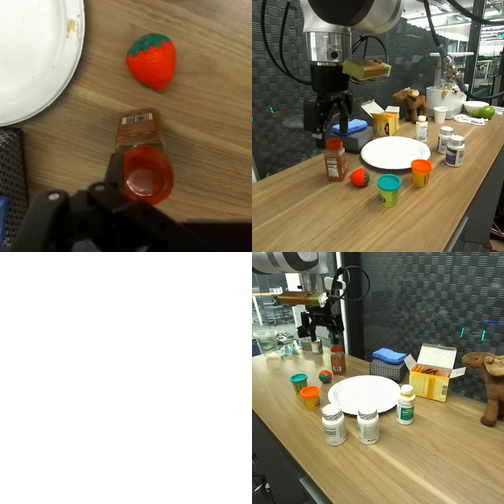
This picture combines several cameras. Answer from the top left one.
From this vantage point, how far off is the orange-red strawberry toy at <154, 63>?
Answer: Close to 0.216m.
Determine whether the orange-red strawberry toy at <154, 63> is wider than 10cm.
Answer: No
